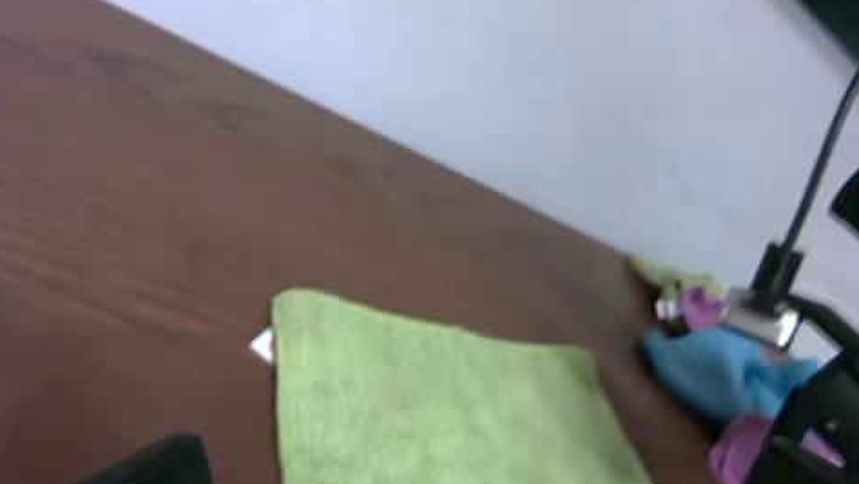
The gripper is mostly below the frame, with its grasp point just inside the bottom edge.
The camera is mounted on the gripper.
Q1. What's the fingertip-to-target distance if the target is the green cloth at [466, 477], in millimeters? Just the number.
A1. 284

